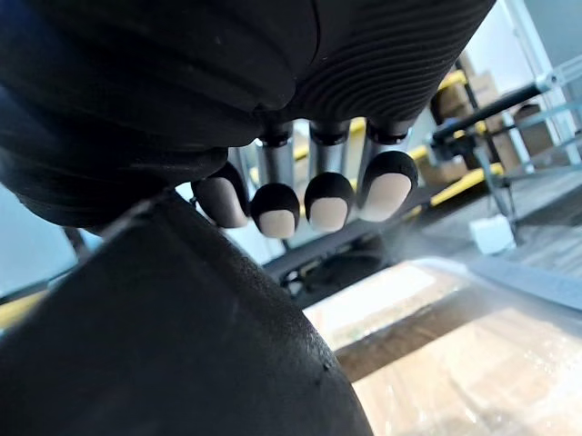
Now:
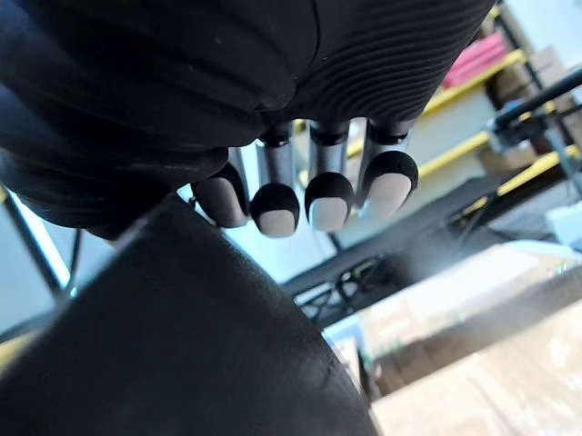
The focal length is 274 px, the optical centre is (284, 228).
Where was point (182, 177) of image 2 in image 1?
on the gripper
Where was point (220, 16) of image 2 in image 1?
on the gripper
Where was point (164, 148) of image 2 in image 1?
on the gripper
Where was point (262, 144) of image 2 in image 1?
on the gripper
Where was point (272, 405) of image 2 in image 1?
on the gripper
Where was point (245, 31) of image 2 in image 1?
on the gripper
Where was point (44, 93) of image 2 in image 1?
on the gripper
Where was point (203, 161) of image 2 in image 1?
on the gripper
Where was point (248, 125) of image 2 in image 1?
on the gripper
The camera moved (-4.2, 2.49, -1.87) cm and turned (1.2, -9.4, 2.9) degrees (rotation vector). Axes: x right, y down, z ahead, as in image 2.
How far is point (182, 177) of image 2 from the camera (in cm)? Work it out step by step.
Match in image 1: it moves with the camera, so can't triangulate
Depth by eye ≈ 7.0 cm
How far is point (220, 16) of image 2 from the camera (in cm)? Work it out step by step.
Match in image 1: it moves with the camera, so can't triangulate
Depth by eye ≈ 4.5 cm
